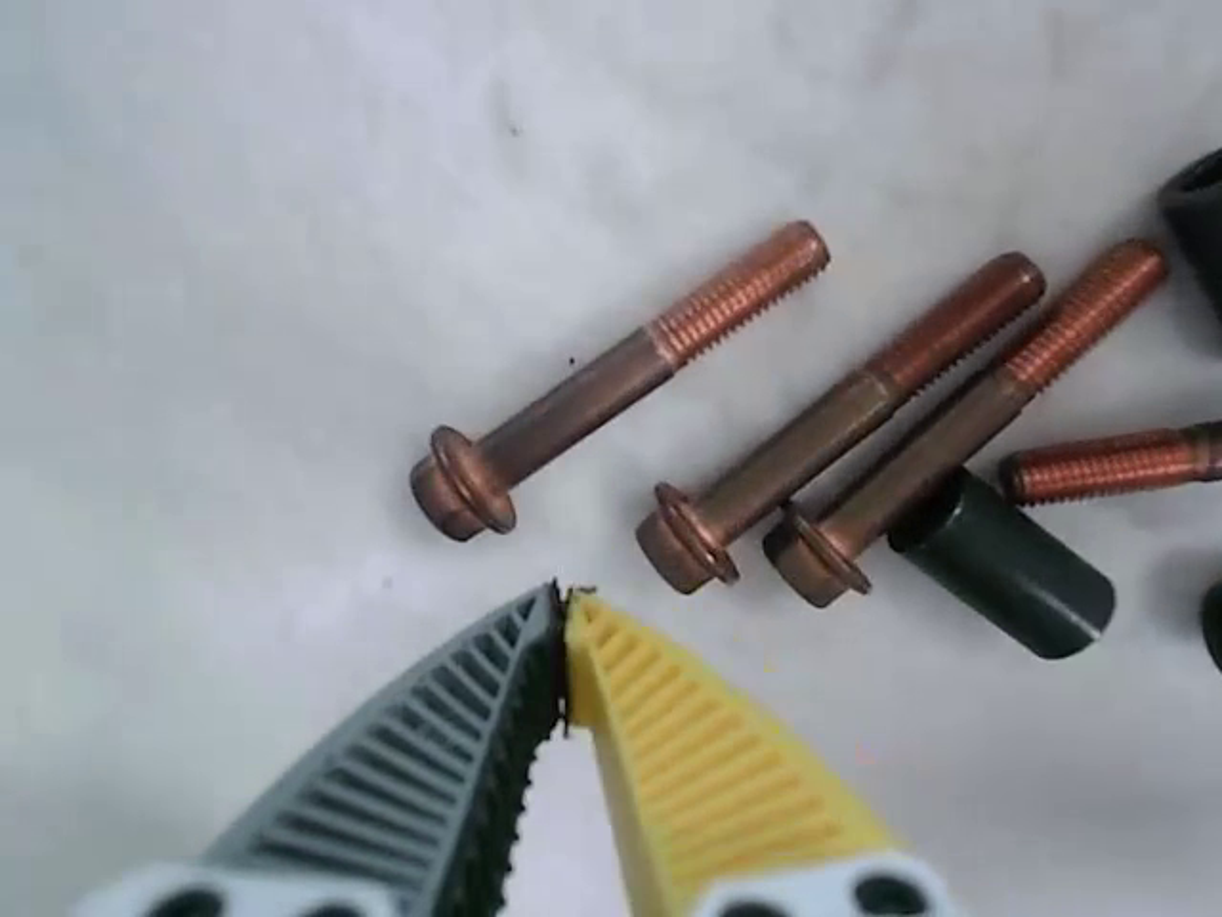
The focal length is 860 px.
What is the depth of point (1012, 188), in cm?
14.3
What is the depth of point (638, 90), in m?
0.141
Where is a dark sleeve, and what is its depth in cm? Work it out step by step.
Location: (1003, 566)
Edge pixels: (924, 504), (1098, 637)
Size in pixels = sqrt((1098 - 924)**2 + (637 - 504)**2) = 219 px
True size ~ 3.7 cm
Distance = focal length * true size / size in pixels = 860 * 3.7 / 219 = 14.5 cm
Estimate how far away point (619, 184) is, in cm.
14.5
